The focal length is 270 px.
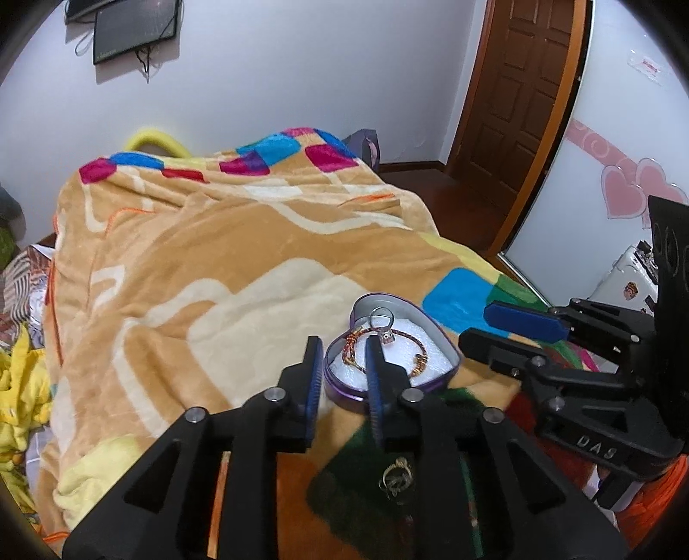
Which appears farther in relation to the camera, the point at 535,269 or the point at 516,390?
the point at 535,269

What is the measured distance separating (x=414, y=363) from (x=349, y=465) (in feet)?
0.30

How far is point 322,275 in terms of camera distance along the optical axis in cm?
27.8

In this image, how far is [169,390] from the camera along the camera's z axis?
164mm

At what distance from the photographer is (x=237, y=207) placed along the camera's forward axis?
302mm

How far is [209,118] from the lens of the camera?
3.216 ft

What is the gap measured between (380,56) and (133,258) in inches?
62.63

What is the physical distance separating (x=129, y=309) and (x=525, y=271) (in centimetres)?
141.0

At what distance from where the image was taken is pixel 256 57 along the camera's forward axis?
86.6cm

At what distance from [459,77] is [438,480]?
7.443ft

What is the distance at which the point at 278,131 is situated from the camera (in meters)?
1.23

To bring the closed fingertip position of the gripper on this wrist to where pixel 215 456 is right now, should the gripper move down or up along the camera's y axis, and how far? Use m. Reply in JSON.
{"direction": "down", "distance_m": 0.021}

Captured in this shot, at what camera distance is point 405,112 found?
4.958ft

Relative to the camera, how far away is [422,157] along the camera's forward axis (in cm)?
191.4

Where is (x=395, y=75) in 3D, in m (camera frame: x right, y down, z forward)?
(0.308, -1.250, 1.263)

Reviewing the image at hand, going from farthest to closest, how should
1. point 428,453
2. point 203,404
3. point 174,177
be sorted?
1. point 174,177
2. point 203,404
3. point 428,453

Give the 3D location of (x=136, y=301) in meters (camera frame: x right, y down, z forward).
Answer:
(-0.218, 0.024, 0.212)

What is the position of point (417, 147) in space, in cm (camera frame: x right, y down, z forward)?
(55.7, -100.4, 181.7)

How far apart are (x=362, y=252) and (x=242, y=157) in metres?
0.51

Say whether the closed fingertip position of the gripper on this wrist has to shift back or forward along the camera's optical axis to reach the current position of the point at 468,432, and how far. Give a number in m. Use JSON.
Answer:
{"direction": "back", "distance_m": 0.065}

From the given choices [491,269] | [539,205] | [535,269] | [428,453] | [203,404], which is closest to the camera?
[428,453]

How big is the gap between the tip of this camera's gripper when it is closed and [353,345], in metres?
0.07

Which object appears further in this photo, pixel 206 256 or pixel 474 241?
pixel 474 241

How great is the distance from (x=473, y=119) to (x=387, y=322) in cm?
203.8

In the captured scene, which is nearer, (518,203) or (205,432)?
(205,432)

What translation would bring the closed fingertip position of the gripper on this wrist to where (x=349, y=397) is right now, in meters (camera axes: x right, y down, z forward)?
(0.003, 0.046, 0.036)

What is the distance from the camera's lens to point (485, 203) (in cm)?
177.2
